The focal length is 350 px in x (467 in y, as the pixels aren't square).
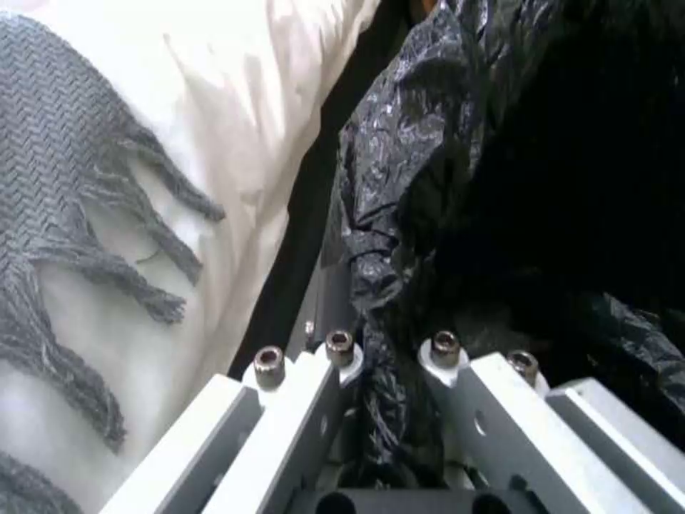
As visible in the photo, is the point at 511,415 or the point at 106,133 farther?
the point at 106,133

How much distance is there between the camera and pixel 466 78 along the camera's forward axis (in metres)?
0.112

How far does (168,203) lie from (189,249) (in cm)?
3.1

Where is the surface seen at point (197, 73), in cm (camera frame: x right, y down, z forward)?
(-13.7, -13.0, 32.1)

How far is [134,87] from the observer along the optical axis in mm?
270

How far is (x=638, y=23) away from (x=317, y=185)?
41.8cm

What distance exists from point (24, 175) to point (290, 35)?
0.322 meters

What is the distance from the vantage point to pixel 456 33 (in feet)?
0.372

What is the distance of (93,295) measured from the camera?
0.706ft

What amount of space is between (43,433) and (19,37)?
0.192 m

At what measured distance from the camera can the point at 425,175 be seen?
109mm

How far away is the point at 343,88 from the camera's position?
0.683m

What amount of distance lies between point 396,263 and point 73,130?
24.0 cm

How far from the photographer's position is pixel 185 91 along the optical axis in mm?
306

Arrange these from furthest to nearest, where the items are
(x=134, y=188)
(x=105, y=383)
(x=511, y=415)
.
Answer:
(x=134, y=188), (x=105, y=383), (x=511, y=415)

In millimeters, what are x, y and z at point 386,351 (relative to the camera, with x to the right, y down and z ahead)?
(12, 20, 100)

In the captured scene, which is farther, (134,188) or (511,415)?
(134,188)

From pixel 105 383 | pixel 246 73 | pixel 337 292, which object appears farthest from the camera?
pixel 246 73

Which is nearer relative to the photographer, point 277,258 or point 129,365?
point 129,365

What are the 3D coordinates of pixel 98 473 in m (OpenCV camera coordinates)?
(-0.140, 0.091, 0.196)

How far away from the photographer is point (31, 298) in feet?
0.628

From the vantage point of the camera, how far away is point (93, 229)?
0.224 meters

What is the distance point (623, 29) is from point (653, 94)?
0.109ft
